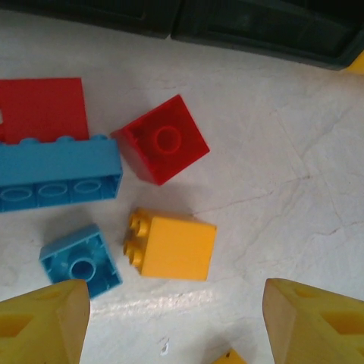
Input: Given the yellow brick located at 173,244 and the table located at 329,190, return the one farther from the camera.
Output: the table
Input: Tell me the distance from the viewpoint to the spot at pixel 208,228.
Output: approximately 0.164 m
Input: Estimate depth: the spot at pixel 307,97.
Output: approximately 0.222 m
